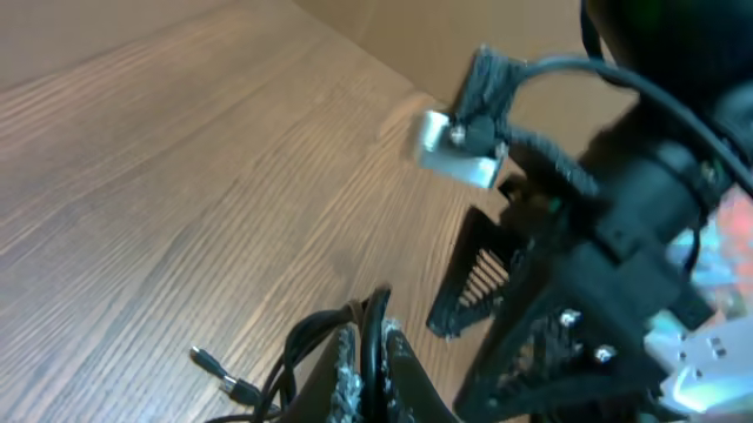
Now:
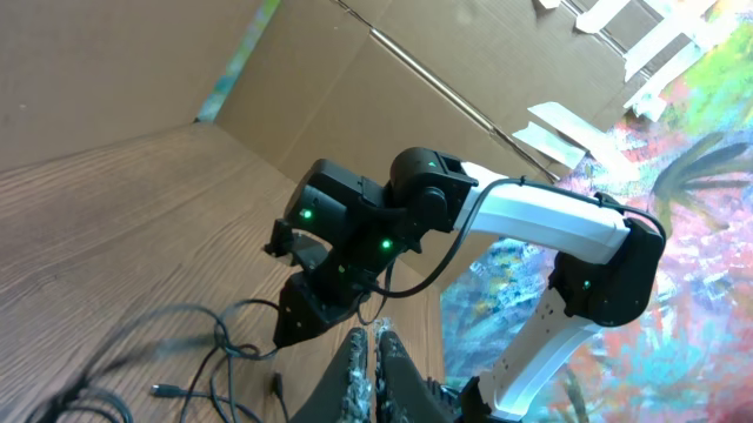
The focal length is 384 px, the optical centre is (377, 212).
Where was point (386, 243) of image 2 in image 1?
moved
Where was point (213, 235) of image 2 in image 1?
[276, 140]
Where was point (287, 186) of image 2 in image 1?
[371, 67]
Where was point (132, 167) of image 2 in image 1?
[178, 60]
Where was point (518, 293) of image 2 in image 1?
hidden
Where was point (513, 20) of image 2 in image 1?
out of view
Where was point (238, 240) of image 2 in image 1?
[307, 143]
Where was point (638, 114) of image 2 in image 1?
out of view
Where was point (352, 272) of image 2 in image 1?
moved
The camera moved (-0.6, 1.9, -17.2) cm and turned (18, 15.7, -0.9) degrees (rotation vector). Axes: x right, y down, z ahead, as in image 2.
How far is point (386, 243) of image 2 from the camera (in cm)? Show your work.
In image 1: it moved, so can't triangulate
Estimated depth ≈ 37.5 cm
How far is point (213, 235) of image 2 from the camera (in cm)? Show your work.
In image 1: (276, 140)
Lens distortion: small
Corrected for the turn = (276, 140) rotated by (-18, -15.7, 0.9) degrees = (153, 259)
Shift in x = 153 − 213 = -60 px
Pixels from centre = 153 − 377 = -224 px
Depth = (focal length × move right − pixels from centre × move ahead) / shift = (384 × (-0.6) − (-224) × (-17.2)) / (-60) = (-230.4 − 3852.8) / (-60) = -4083.2 / (-60) = 68.1 cm
